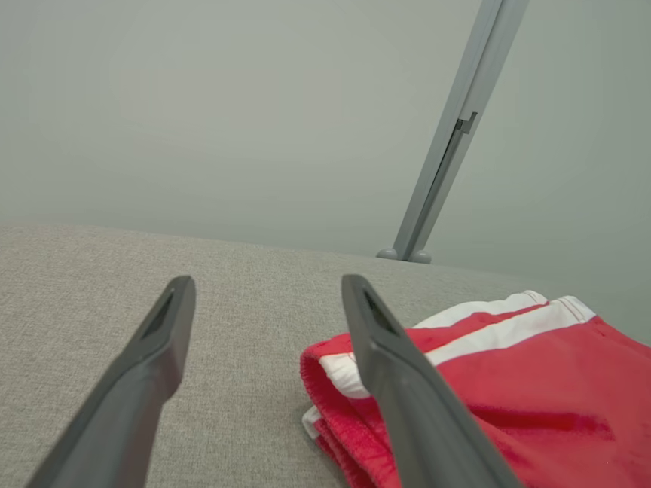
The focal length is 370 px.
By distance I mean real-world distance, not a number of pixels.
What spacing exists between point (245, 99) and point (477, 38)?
360 mm

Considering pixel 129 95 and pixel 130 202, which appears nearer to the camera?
pixel 129 95

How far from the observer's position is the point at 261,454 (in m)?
0.18

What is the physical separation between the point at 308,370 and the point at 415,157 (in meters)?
0.55

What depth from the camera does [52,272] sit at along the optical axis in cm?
26.8

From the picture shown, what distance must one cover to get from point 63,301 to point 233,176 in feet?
1.36

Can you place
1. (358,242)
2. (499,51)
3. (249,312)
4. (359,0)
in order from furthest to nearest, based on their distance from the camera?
(358,242) → (499,51) → (359,0) → (249,312)

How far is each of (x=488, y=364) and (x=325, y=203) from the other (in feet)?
1.60

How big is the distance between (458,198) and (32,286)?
0.67 metres

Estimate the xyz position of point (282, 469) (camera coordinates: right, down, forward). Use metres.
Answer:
(-0.021, 0.112, 0.176)

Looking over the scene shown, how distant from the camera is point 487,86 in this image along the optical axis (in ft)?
2.06

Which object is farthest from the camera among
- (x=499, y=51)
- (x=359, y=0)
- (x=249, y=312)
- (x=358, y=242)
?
(x=358, y=242)

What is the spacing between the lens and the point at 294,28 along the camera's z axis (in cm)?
53.7

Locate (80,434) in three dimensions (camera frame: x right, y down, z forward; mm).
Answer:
(-41, 32, 56)

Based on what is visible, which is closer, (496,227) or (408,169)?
(408,169)

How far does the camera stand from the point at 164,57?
20.52 inches

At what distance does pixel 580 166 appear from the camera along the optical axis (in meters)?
0.72

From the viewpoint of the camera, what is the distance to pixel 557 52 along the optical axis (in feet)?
2.02

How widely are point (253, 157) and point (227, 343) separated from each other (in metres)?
0.43

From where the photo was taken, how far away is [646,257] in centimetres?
84.1

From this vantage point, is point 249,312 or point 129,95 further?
point 129,95

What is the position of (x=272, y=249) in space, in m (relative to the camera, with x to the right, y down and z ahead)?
(-0.057, 0.006, 0.390)

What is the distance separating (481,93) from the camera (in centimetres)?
63.4
